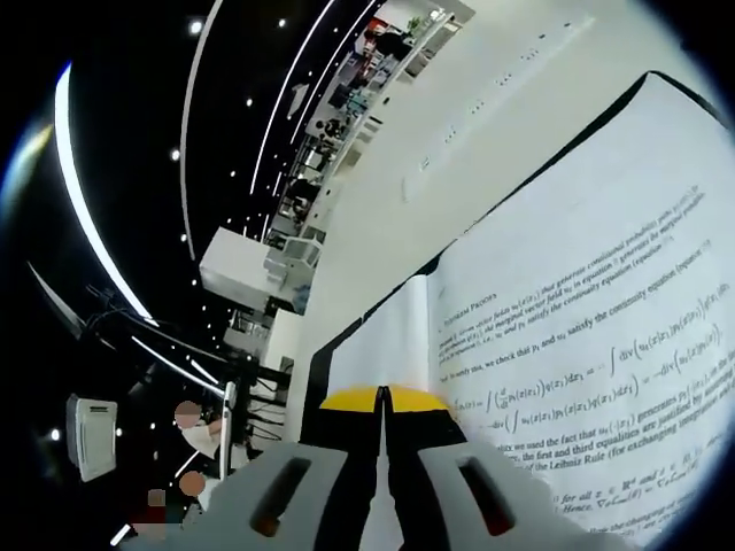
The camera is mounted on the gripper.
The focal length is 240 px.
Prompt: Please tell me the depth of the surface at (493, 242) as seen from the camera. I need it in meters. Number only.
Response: 0.097

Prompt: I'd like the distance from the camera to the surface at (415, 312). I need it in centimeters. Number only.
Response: 13.6

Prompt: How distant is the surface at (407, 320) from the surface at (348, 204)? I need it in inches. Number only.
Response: 19.4

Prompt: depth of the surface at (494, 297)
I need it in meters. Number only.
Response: 0.087

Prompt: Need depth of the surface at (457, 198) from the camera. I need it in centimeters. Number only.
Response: 16.0

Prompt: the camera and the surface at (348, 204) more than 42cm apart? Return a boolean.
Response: true

